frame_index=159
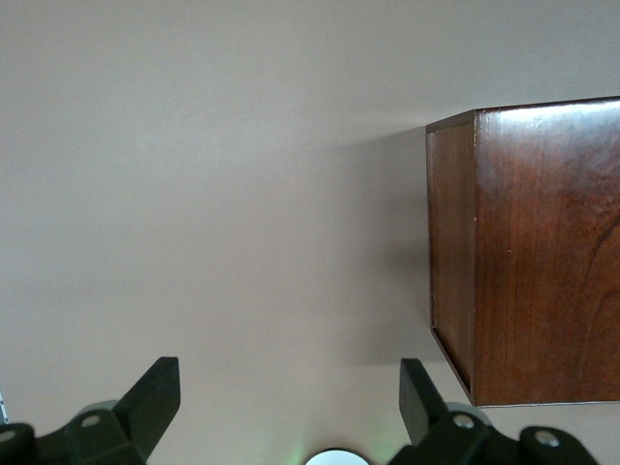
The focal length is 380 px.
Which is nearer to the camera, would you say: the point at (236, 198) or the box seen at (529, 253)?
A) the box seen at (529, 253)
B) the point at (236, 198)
A
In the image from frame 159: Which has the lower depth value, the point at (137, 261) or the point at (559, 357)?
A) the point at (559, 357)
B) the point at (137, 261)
A
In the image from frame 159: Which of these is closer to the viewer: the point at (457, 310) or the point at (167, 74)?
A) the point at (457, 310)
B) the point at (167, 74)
A
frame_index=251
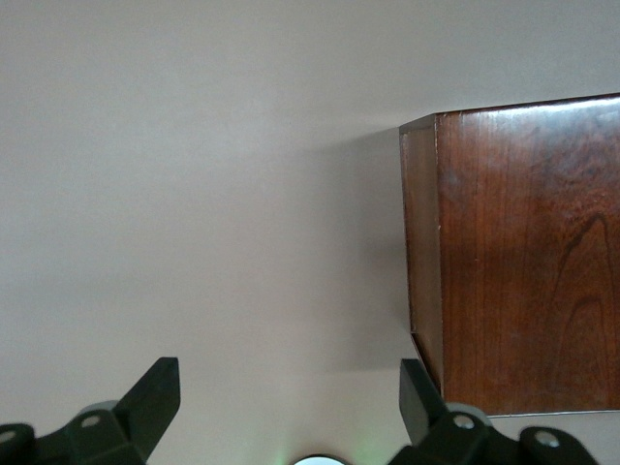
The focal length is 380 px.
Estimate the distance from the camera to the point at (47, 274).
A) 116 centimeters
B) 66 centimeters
B
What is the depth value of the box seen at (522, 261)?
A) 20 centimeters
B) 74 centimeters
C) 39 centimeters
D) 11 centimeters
C
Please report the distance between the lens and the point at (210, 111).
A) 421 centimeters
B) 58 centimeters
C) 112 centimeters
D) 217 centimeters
B
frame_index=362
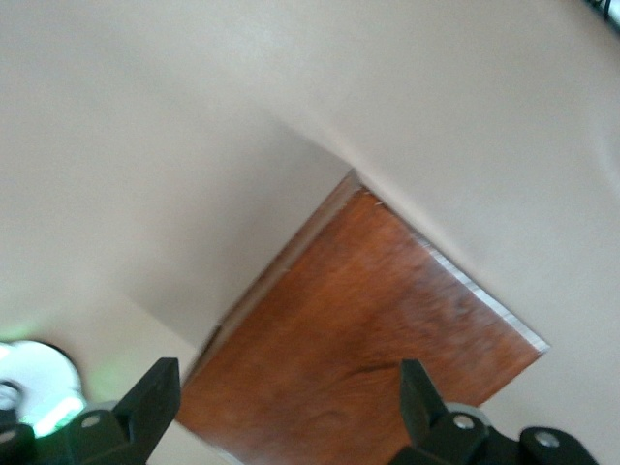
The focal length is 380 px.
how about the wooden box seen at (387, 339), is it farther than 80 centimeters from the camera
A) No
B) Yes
A
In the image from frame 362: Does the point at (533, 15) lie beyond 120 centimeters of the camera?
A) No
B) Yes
A
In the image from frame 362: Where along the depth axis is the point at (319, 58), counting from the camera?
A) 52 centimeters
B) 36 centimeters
A
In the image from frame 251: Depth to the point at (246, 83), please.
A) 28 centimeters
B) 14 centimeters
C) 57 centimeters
C
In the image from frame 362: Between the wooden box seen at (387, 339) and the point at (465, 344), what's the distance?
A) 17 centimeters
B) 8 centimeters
B
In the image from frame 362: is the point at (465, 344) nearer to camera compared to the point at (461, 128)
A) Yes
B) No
A
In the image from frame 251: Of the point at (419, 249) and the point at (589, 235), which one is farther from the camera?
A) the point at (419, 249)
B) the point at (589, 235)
A
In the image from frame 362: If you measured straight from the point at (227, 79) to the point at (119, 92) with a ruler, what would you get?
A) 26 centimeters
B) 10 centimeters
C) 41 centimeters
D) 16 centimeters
D
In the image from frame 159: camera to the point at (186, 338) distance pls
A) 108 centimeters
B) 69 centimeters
B
